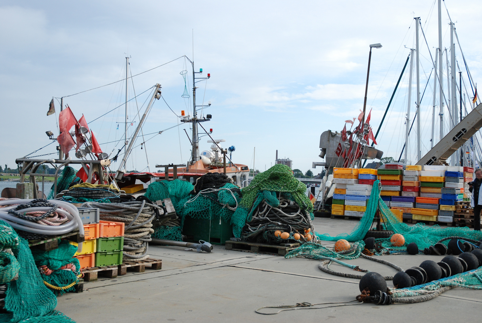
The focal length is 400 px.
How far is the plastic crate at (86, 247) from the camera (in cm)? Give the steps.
Endpoints: (69, 243), (96, 240)
Actual size ~ 37.5 cm
Size in pixels = sqrt((96 - 69)**2 + (243 - 240)**2) = 27 px
Distance = focal length * actual size / size in pixels = 400 * 37.5 / 27 = 555.6 cm
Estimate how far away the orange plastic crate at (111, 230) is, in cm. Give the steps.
Endpoints: (99, 228), (124, 228)
Actual size ~ 36.9 cm
Size in pixels = 124 - 99 = 25 px
Distance = focal length * actual size / size in pixels = 400 * 36.9 / 25 = 590.4 cm
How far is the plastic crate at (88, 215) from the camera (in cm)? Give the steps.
Endpoints: (79, 215), (99, 215)
Actual size ~ 28.8 cm
Size in pixels = 99 - 79 = 20 px
Distance = focal length * actual size / size in pixels = 400 * 28.8 / 20 = 576.0 cm
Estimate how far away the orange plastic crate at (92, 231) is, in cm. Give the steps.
Endpoints: (91, 223), (91, 239)
Actual size ~ 21.7 cm
Size in pixels = 239 - 223 = 16 px
Distance = focal length * actual size / size in pixels = 400 * 21.7 / 16 = 542.5 cm
